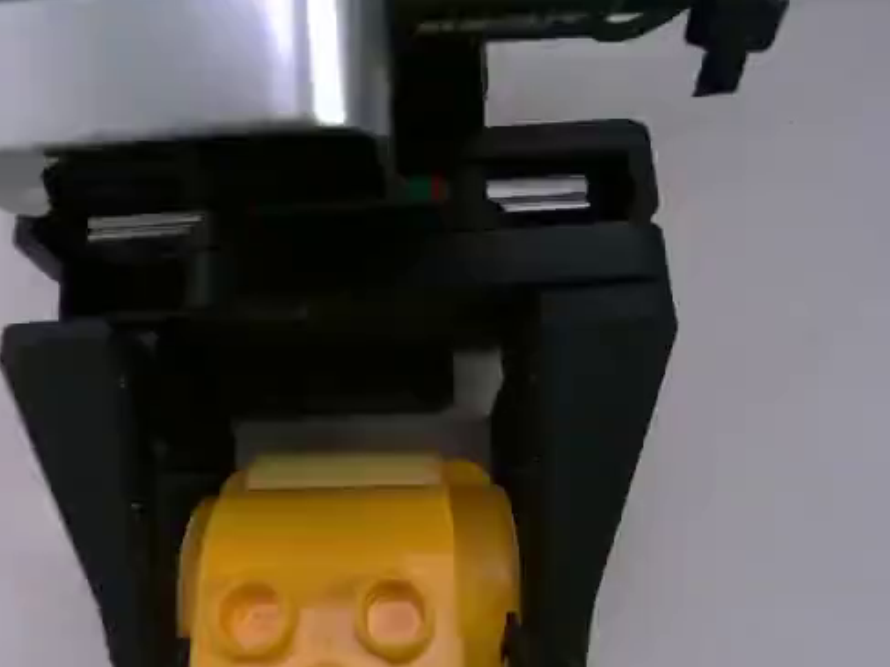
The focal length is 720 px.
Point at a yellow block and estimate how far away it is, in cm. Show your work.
Location: (349, 591)
Edges: (193, 646), (500, 654)
Apparent size = sqrt((500 - 193)^2 + (654 - 646)^2) = 307 px
Physical size ≈ 3.8 cm
Depth = focal length * physical size / apparent size = 720 * 3.8 / 307 = 8.9 cm
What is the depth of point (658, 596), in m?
0.141
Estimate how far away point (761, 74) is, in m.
0.223
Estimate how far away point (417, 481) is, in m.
0.105
